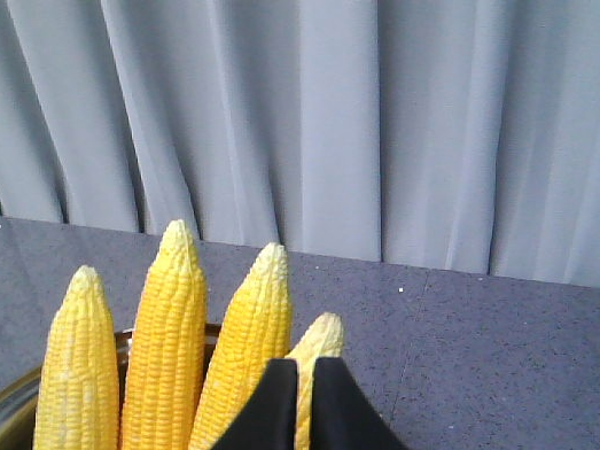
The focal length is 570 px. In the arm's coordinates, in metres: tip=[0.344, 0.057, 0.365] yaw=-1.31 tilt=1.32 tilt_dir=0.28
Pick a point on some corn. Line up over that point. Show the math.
Corn: pixel (75, 433)
Where the gripper would land: below the picture
Error right in the picture ≈ -0.147 m
Error up in the picture ≈ 0.140 m
Picture right, in the arm's axes = (cos(yaw), sin(yaw)) = (cos(-1.31), sin(-1.31)) = (0.258, -0.966)
Picture up, in the arm's axes = (-sin(yaw), cos(yaw)) = (0.966, 0.258)
Move = error right × picture right + error up × picture up = -0.147 × (0.258, -0.966) + 0.140 × (0.966, 0.258) = (0.097, 0.178) m
New position = tip + move = (0.344, 0.057) + (0.097, 0.178) = (0.441, 0.235) m
Length of the move = √(0.097² + 0.178²) = 0.203 m
Already lined up (within 0.02 m)? 0.203 ≥ 0.02, so no
